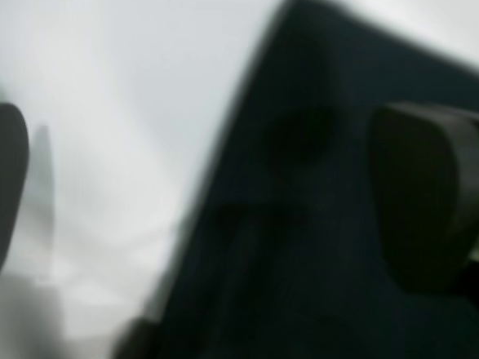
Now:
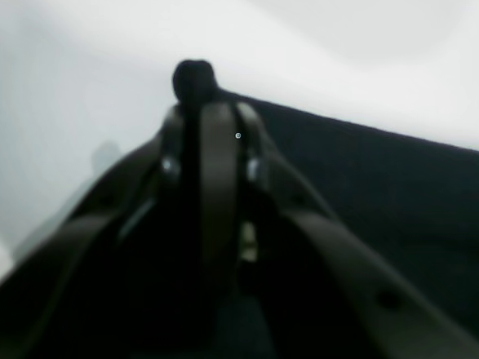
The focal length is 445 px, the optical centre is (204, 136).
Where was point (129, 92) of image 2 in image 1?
[184, 101]
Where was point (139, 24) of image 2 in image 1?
[206, 11]
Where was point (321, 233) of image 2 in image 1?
on the gripper
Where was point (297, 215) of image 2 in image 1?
on the gripper
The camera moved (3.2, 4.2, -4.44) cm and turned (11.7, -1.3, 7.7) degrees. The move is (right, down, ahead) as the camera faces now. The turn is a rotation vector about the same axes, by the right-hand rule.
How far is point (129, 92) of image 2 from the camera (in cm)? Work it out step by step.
Same point in image 1: (184, 101)
Lens distortion: small
Without the rotation = (184, 101) rotated by (-11.7, 1.3, -7.7) degrees = (196, 194)
Shift in y = 194 - 92 = 102 px
Pixels from centre = 194 - 136 = 58 px
Depth = (focal length · move down - pixels from centre · move ahead) / shift = (445 · 4.2 - 58 · (-4.44)) / 102 = (1869 - (-257.52)) / 102 = 2126.52 / 102 = 20.8 cm
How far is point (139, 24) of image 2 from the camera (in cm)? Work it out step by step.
Same point in image 1: (206, 11)
Lens distortion: small
Without the rotation = (206, 11) rotated by (-11.7, 1.3, -7.7) degrees = (206, 105)
Shift in y = 105 - 24 = 81 px
Pixels from centre = 105 - 136 = -31 px
Depth = (focal length · move down - pixels from centre · move ahead) / shift = (445 · 4.2 - (-31) · (-4.44)) / 81 = (1869 - 137.64) / 81 = 1731.36 / 81 = 21.4 cm
